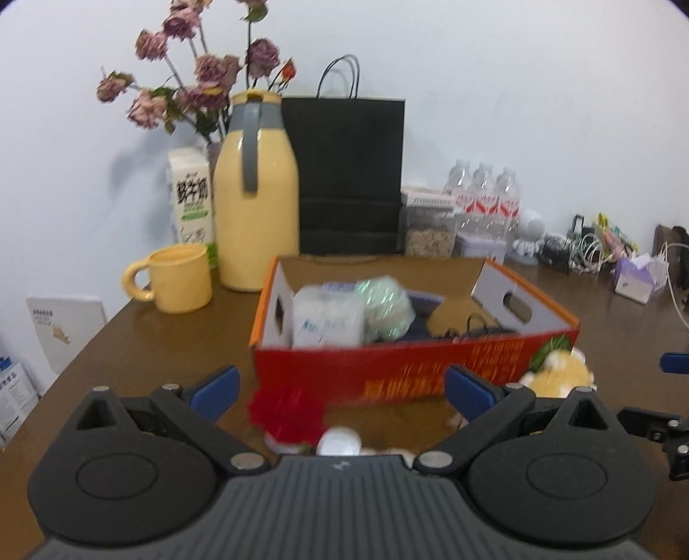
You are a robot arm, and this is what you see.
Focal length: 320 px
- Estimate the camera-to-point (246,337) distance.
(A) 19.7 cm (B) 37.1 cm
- B
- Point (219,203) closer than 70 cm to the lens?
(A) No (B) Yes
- B
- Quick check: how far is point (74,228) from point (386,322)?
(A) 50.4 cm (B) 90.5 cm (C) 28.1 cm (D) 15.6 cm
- B
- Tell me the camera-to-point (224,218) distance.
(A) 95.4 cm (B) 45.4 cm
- B
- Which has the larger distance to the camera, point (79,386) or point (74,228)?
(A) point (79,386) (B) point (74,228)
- B
